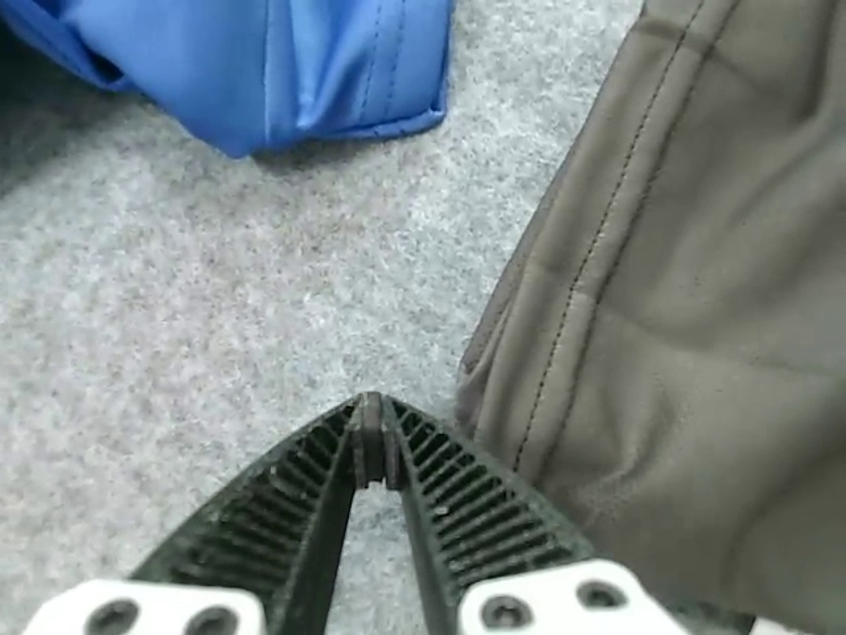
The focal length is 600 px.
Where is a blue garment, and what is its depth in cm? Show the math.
Pixel: (278, 66)
Edge pixels: (81, 78), (446, 78)
Apparent size = 446 - 81 = 365 px
Physical size ~ 8.7 cm
Depth = focal length * physical size / apparent size = 600 * 8.7 / 365 = 14.3 cm
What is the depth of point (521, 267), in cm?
13.4
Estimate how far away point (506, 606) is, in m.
0.073
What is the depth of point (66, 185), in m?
0.159
